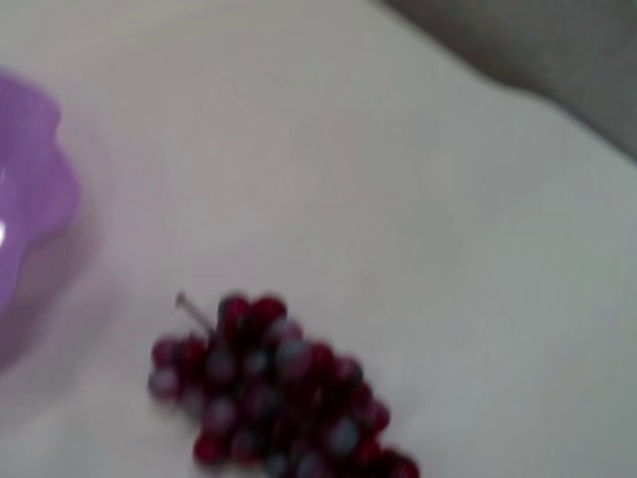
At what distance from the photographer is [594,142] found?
1.484 feet

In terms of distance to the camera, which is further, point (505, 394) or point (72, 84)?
point (72, 84)

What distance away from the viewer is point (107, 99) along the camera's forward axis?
1.312 ft

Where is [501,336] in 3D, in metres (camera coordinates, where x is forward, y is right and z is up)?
(0.348, 0.101, -0.055)

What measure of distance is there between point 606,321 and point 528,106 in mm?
178

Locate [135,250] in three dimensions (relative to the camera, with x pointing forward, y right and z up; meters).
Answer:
(0.347, -0.108, -0.006)

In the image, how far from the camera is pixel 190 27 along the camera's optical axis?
1.463ft

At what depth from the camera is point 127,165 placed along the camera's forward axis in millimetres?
376

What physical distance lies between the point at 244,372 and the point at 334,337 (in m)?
0.062

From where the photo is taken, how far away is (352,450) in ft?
0.893

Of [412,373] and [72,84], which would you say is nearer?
[412,373]

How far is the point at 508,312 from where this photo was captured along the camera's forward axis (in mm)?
358

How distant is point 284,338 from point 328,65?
241 mm

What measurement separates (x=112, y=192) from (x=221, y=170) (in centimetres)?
6.6

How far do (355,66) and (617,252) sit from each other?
0.226m

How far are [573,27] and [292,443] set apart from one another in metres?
0.390

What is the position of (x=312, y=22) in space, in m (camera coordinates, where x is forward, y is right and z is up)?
(0.473, -0.010, 0.170)

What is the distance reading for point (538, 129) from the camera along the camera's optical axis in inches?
17.74

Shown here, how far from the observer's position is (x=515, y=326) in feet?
1.158

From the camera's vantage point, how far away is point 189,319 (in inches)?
13.03
